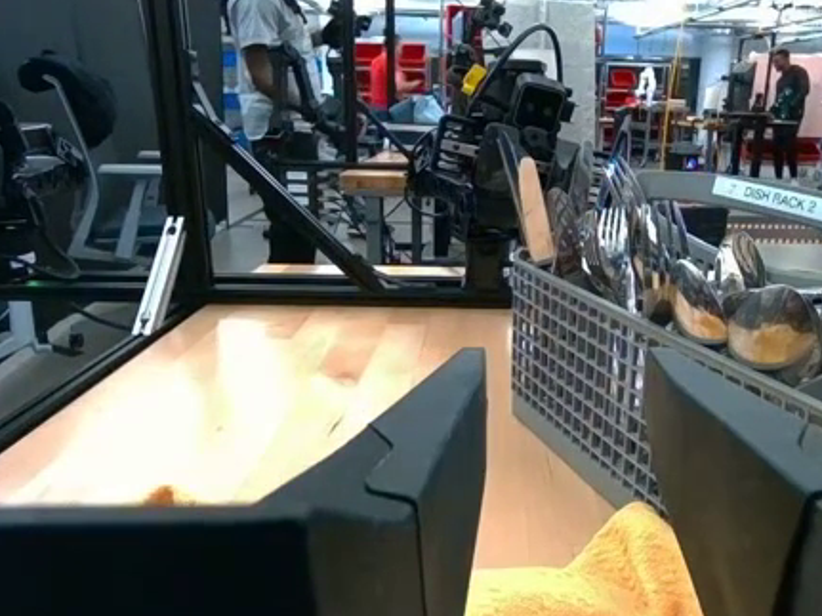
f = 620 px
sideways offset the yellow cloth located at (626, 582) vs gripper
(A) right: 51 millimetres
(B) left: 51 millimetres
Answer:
A
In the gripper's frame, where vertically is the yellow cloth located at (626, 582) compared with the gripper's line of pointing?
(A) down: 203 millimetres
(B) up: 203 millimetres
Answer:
A
